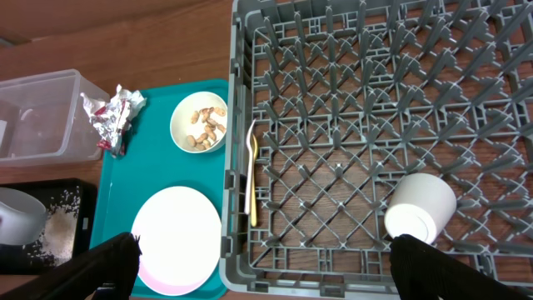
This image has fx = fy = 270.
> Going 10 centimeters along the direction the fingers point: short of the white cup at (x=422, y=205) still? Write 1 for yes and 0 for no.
1
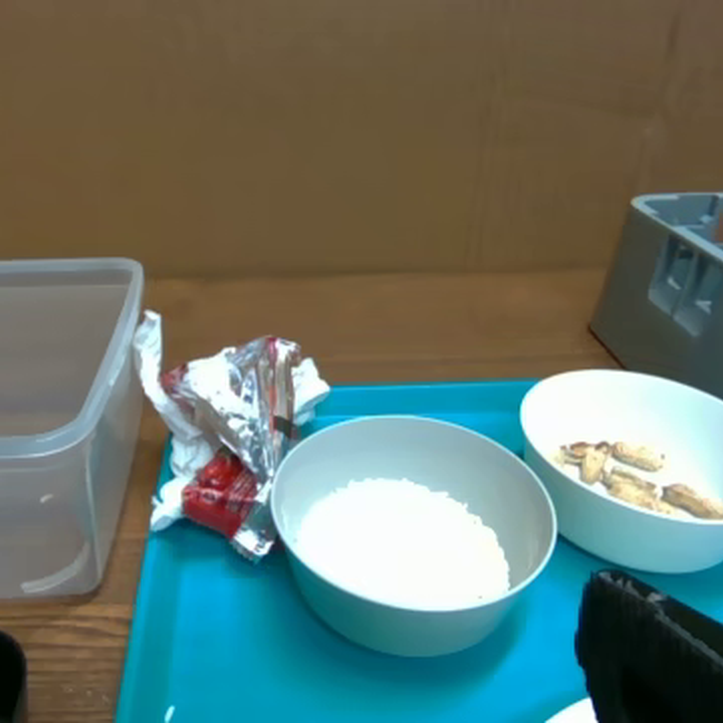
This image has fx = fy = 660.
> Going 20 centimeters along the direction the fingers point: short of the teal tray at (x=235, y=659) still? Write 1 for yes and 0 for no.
0
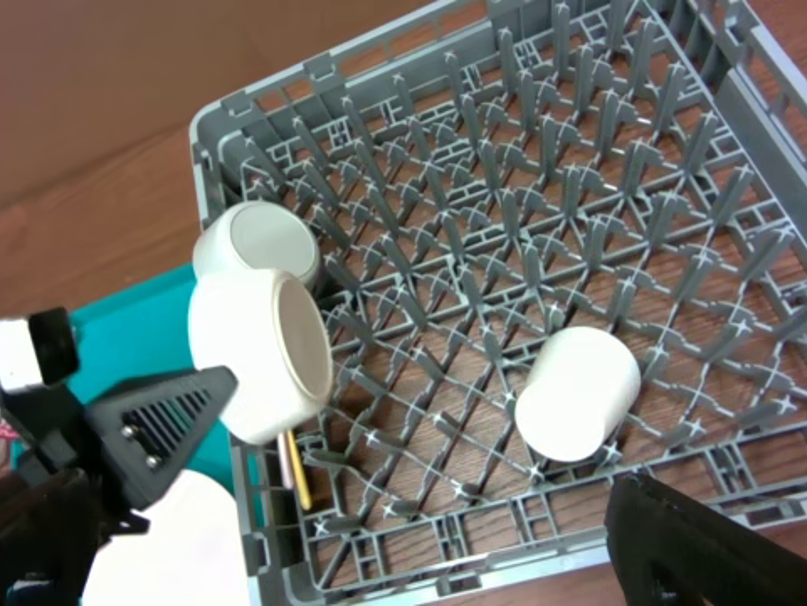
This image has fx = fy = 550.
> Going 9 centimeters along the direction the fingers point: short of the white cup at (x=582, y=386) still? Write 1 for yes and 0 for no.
1
